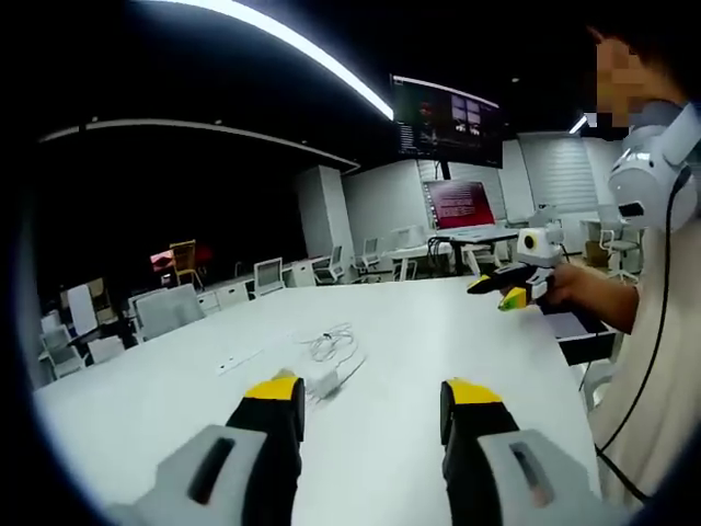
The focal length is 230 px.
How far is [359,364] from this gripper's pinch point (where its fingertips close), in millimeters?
263

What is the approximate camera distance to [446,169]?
93.9 centimetres

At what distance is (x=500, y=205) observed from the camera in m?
3.95

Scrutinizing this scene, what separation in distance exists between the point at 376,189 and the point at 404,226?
106.0 centimetres

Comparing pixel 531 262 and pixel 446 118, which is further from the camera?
pixel 446 118

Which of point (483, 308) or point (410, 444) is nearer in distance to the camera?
point (410, 444)

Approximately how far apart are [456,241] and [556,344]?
0.55 m

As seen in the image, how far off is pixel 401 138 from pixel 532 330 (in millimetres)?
753

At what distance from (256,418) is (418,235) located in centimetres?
257.3

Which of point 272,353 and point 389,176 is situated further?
point 389,176

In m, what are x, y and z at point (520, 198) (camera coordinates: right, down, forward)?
(3.046, -1.435, 3.719)

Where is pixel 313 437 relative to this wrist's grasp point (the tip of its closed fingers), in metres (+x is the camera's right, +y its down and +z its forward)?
(-0.059, 0.138, 0.083)

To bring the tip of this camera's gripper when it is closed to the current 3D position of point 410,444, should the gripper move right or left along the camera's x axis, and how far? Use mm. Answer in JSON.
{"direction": "right", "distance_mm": 45}

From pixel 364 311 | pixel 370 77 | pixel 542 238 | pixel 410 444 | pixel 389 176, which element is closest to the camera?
pixel 410 444

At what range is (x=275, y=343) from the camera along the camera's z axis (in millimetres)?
505

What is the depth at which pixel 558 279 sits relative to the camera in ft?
0.99

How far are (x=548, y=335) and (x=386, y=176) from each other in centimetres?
494.0

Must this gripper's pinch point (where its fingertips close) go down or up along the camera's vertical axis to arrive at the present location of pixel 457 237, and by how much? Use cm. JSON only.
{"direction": "up", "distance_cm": 16.9}

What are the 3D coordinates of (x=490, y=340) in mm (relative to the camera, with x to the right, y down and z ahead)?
(209, 118, 344)

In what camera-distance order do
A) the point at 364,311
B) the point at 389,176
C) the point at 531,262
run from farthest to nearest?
the point at 389,176 > the point at 364,311 > the point at 531,262

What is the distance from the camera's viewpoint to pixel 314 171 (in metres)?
3.99

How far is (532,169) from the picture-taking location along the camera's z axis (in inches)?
134.39

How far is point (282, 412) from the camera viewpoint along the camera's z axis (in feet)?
0.23

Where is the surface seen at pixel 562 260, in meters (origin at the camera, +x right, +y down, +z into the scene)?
(0.357, -0.020, 0.313)

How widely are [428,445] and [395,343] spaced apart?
245 mm

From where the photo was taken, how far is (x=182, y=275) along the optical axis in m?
2.16

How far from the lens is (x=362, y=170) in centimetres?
495.6
